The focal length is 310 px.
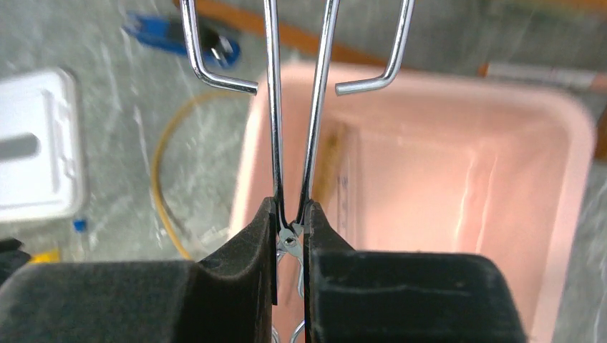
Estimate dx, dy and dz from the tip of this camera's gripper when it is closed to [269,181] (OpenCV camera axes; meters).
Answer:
(-0.025, -0.010, 0.090)

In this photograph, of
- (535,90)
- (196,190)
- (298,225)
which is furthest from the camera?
(196,190)

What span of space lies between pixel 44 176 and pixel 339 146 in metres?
0.434

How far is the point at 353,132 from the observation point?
13.76 inches

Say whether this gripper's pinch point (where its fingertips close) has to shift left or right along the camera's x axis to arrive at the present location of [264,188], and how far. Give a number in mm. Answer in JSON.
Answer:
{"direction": "left", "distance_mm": 28}

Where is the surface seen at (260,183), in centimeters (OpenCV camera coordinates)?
(-3.6, 1.0, 23.4)

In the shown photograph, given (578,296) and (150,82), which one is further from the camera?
(150,82)

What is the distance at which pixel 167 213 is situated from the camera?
1.357 ft

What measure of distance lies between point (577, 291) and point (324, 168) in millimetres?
275

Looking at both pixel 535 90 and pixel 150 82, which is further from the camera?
pixel 150 82

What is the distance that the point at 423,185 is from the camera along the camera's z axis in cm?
33.0

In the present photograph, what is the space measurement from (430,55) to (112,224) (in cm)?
46.7

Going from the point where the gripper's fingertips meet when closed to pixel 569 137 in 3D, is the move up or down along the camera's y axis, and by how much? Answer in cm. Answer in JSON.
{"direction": "up", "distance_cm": 3.8}

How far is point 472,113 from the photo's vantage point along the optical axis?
0.229 m

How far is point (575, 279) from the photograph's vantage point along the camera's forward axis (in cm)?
30.0

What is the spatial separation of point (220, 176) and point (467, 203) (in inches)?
11.27

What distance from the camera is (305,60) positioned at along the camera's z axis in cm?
36.6

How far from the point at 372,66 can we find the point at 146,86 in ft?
1.003

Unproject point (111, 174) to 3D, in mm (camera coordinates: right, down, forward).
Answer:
(-280, 5, 437)

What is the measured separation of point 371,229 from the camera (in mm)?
343

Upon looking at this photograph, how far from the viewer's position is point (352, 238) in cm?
34.6

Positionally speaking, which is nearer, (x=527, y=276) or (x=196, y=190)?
(x=527, y=276)

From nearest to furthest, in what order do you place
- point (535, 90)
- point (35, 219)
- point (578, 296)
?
1. point (535, 90)
2. point (578, 296)
3. point (35, 219)

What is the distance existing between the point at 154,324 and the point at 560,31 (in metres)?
0.405

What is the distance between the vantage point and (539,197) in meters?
0.204

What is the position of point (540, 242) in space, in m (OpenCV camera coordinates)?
(0.146, 0.046, 0.194)

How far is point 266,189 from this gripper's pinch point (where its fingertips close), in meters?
0.093
